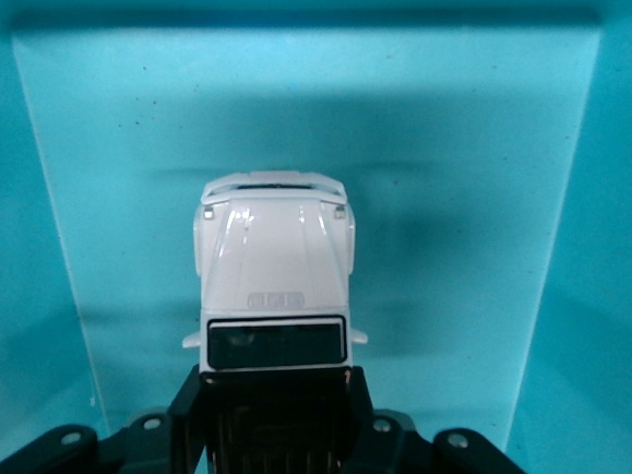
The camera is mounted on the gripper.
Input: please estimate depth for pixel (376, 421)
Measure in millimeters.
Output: Pixel (376, 421) has a depth from the camera of 117 millimetres.
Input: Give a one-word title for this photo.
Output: Pickup
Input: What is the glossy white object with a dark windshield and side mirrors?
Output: A toy car
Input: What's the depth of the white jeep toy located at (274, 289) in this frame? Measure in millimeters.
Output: From the look of it, the white jeep toy located at (274, 289) is 124 millimetres from the camera.
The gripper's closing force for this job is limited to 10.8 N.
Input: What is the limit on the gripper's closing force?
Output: 10.8 N
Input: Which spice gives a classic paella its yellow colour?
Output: Saffron
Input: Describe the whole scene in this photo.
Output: A white toy vehicle is seen from above, with its hood and dark windshield in view, against the plain turquoise interior of a bin. Black gripper parts reach in from the bottom edge and cover the rear of the vehicle.
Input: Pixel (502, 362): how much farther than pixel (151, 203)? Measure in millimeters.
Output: From the viewpoint, pixel (502, 362) is farther than pixel (151, 203) by approximately 37 millimetres.
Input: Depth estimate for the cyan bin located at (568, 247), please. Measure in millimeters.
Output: The cyan bin located at (568, 247) appears at a camera distance of 181 millimetres.
